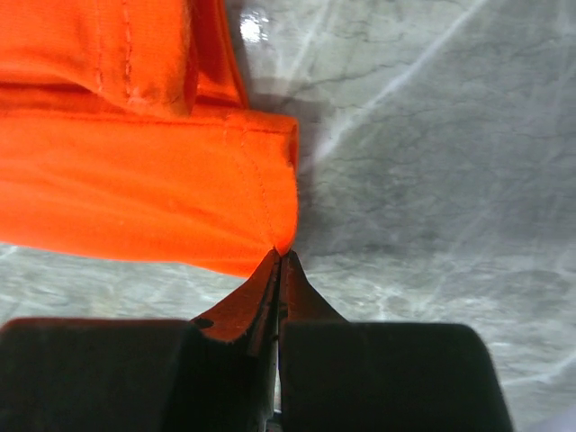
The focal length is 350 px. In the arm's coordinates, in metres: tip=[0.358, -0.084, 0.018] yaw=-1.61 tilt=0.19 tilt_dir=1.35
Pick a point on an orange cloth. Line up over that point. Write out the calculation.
Orange cloth: pixel (139, 157)
Spot straight below the gripper: (284, 248)
Error right in the image ≈ -0.047 m
Error up in the image ≈ 0.048 m
Image right, in the arm's axes = (cos(yaw), sin(yaw)) = (cos(-1.61), sin(-1.61)) = (-0.039, -0.999)
Image up, in the arm's axes = (-sin(yaw), cos(yaw)) = (0.999, -0.039)
Move = error right · image right + error up · image up = -0.047 · (-0.039, -0.999) + 0.048 · (0.999, -0.039) = (0.050, 0.045) m
Target = tip + move = (0.358, -0.084) + (0.050, 0.045) = (0.408, -0.039) m
Length of the move = √(0.050² + 0.045²) = 0.067 m
Lined up before moving (within 0.02 m)? 0.067 ≥ 0.02, so no
